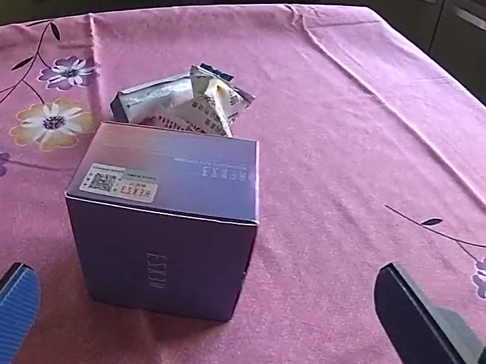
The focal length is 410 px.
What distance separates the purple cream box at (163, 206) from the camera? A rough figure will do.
Approximately 15 cm.
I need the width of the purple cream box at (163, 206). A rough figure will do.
Approximately 7 cm.
